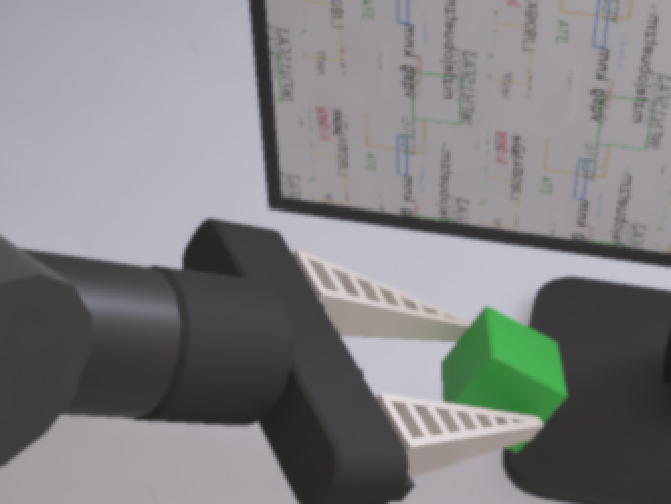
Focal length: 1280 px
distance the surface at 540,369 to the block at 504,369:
1.8 centimetres
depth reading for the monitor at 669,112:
59.6 centimetres
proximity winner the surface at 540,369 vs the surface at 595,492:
The surface at 540,369
